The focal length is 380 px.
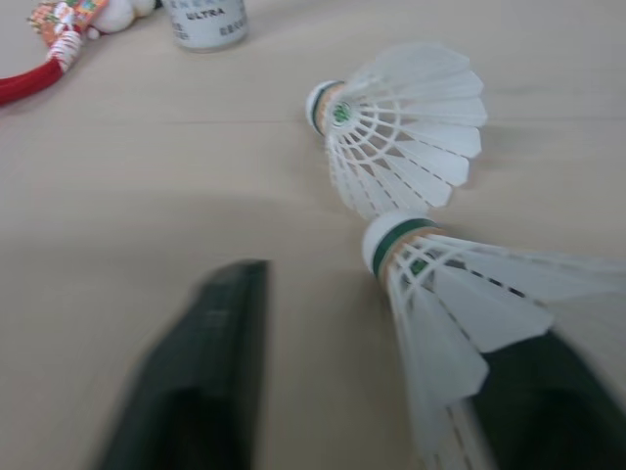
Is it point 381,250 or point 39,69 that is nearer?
point 381,250

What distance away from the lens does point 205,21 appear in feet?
0.84

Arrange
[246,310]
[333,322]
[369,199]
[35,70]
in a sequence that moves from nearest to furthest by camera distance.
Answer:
1. [246,310]
2. [333,322]
3. [369,199]
4. [35,70]

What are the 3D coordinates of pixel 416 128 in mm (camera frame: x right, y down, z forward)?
(41, -44, 155)

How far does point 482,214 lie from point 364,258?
5.2cm

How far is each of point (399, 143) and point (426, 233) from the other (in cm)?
5.9

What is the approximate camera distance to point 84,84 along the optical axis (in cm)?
25.7

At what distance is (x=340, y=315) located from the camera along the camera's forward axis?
0.356 feet

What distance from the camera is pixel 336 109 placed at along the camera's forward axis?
0.17 metres

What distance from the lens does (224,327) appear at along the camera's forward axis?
66 millimetres

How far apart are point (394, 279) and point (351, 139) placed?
3.03 inches

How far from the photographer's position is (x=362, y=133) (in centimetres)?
16.3

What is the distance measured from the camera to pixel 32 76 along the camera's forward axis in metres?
0.25

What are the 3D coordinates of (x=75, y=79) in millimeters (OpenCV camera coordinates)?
(-165, -108, 262)

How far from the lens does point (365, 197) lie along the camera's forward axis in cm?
14.6

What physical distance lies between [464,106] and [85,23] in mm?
302

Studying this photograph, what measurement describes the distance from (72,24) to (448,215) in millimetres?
321

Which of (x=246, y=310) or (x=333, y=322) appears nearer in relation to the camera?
(x=246, y=310)

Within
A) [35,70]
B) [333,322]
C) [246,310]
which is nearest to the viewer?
[246,310]

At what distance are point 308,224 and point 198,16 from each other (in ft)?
0.63

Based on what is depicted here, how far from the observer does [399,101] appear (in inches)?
6.31

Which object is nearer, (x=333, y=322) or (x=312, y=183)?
(x=333, y=322)

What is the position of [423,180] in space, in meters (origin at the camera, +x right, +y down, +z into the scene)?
(0.042, -0.022, 0.150)
